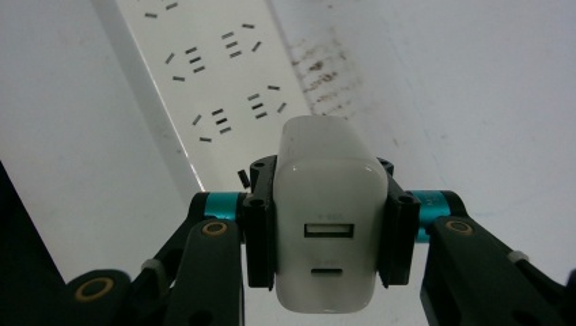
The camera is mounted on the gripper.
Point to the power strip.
power strip not visible
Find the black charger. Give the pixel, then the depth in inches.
black charger not found
Where in the image can you see the white USB charger?
328,230
